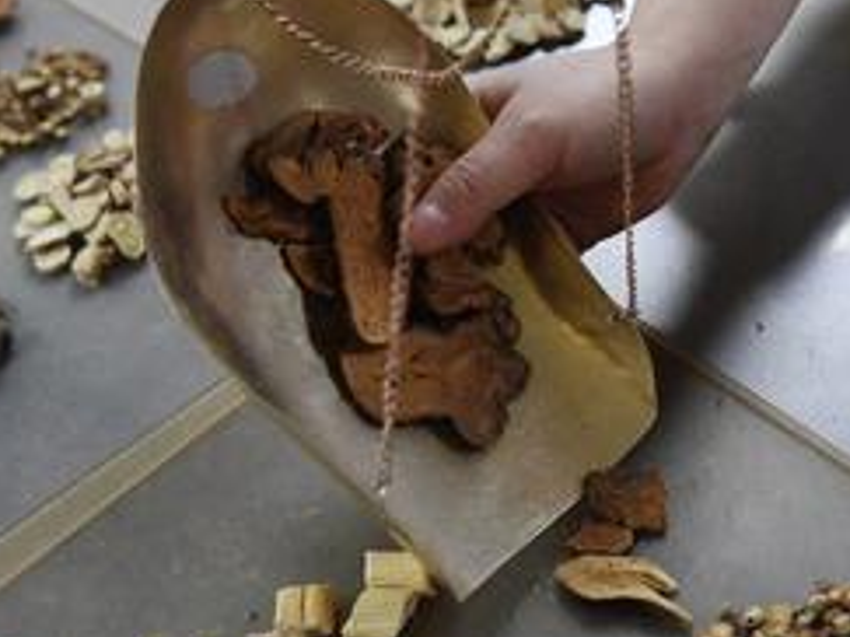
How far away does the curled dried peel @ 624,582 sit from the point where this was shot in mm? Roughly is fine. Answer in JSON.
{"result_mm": 627}
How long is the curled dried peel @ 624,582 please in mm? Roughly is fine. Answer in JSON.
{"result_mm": 45}
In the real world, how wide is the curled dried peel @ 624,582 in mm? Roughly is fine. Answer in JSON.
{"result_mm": 14}
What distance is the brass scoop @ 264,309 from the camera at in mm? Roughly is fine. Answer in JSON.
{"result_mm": 632}
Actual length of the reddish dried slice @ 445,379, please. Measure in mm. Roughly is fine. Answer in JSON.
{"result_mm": 57}
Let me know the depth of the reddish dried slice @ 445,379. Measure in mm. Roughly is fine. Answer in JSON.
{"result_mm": 635}
